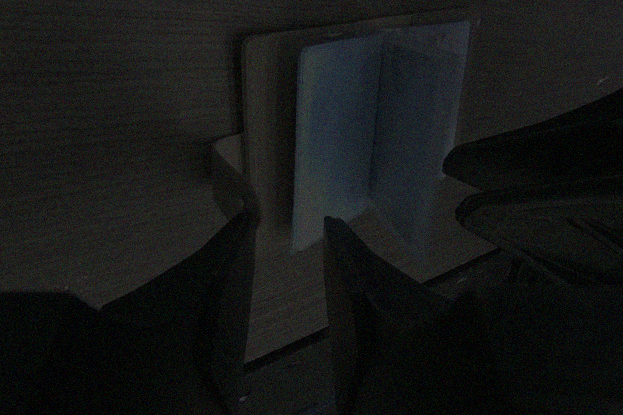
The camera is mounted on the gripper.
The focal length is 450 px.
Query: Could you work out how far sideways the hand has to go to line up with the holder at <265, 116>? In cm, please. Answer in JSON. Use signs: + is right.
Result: {"right_cm": -0.9}
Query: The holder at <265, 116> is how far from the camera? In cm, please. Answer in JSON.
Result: {"value_cm": 19.1}
